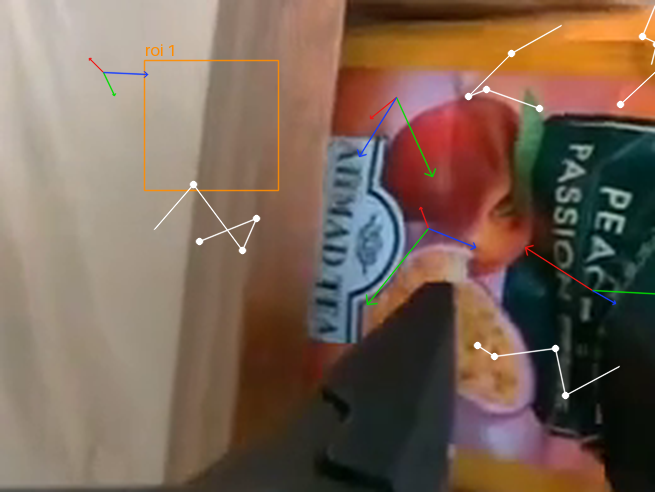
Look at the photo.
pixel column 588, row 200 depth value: 10.6 cm
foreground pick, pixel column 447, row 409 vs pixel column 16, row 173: pixel column 447, row 409
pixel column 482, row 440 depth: 11.0 cm
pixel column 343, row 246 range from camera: 11.7 cm
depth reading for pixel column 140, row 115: 14.1 cm
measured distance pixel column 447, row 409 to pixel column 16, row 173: 8.3 cm
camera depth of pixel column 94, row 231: 14.0 cm
